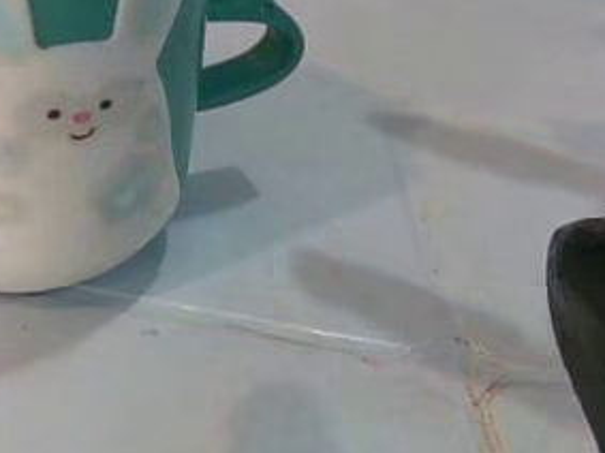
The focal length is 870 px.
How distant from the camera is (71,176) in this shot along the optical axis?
167mm

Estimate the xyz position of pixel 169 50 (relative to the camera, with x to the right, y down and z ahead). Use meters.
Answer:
(-0.026, -0.034, 0.165)

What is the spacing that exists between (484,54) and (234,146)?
120mm

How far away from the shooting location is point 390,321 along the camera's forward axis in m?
0.20

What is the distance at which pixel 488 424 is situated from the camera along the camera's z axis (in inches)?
7.31

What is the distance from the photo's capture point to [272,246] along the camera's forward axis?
0.22 metres

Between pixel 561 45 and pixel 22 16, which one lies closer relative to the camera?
pixel 22 16

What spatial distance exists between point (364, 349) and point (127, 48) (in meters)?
0.09

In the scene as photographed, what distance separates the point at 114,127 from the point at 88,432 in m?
0.06

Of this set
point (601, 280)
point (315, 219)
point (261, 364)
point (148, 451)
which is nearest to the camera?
point (601, 280)

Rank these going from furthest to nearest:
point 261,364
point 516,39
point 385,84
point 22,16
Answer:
1. point 516,39
2. point 385,84
3. point 261,364
4. point 22,16

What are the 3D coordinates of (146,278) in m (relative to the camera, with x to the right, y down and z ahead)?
(-0.037, 0.012, 0.201)

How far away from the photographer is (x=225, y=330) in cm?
19.3

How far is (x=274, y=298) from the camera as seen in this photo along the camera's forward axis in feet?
0.67

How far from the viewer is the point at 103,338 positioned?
18.3 cm

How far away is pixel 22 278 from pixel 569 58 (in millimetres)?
231

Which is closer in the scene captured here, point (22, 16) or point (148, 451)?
point (22, 16)

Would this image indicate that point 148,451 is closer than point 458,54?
Yes

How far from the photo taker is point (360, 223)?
231 millimetres

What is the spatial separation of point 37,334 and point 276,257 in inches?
2.45

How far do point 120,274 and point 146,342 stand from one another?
22mm

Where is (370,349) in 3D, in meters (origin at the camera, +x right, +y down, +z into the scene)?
(0.015, 0.027, 0.196)

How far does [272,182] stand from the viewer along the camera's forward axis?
0.24 metres
